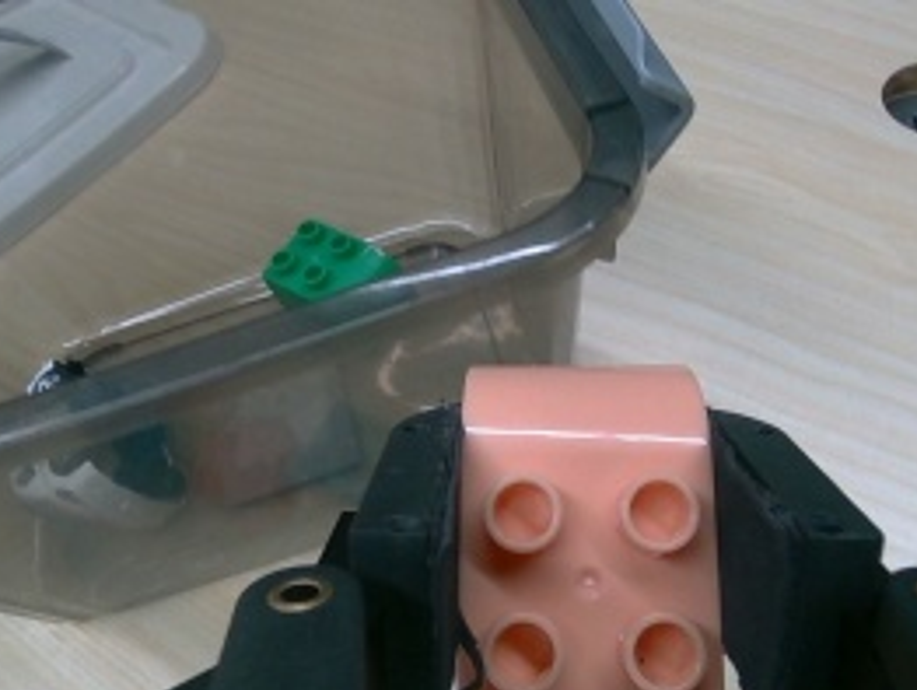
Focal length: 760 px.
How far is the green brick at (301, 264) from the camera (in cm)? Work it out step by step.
Real span ≈ 4.0 cm
Endpoints: (264, 278), (363, 242)
Span in the image = sqrt((363 - 264)^2 + (278 - 242)^2) = 105 px
Distance = focal length * real span / span in the image = 760 * 4.0 / 105 = 29.0 cm
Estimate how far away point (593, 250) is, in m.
0.147
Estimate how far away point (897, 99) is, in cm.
34.6
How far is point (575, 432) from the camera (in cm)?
9.8
